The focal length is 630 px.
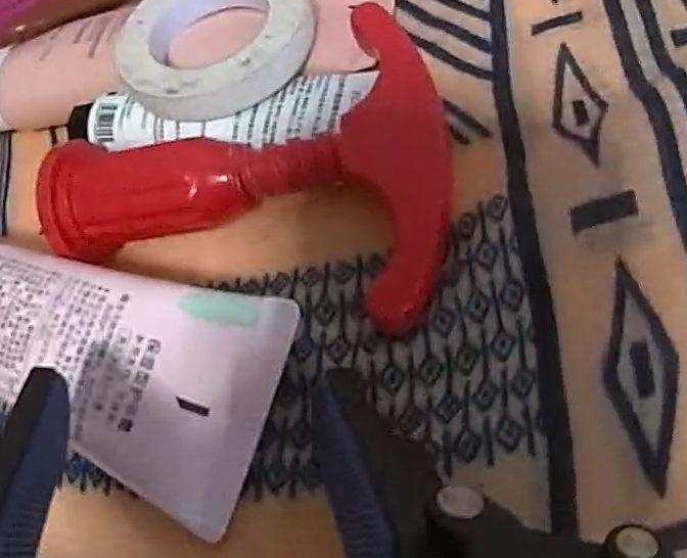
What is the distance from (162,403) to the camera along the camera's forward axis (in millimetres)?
126

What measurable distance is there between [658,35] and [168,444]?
155mm

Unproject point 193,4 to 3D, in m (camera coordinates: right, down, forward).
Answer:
(-0.044, -0.085, 0.178)

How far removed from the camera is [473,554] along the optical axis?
7.4 cm

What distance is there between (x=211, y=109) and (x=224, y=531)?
0.10 meters

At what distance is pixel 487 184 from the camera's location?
13.9cm

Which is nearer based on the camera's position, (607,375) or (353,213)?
(607,375)

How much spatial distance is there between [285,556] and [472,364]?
5.1 centimetres

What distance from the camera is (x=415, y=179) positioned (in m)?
0.13

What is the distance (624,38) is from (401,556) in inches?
5.33

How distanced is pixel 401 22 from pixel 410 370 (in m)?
0.11

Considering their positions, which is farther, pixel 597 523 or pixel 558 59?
pixel 558 59

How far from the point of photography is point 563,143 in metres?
0.14

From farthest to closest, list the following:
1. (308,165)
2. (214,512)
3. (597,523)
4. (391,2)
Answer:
(391,2)
(308,165)
(214,512)
(597,523)

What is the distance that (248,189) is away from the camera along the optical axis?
0.490ft

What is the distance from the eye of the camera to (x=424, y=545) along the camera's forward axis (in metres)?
0.08

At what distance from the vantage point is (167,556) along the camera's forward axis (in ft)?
0.39

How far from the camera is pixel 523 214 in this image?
13.0cm

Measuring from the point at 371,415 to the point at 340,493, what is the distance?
14mm

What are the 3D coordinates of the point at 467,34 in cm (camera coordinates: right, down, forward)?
(3.8, -6.7, 16.7)

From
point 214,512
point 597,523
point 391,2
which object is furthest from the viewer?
point 391,2

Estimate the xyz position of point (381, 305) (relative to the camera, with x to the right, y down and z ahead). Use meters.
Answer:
(0.008, 0.005, 0.126)

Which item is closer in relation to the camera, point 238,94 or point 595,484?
point 595,484
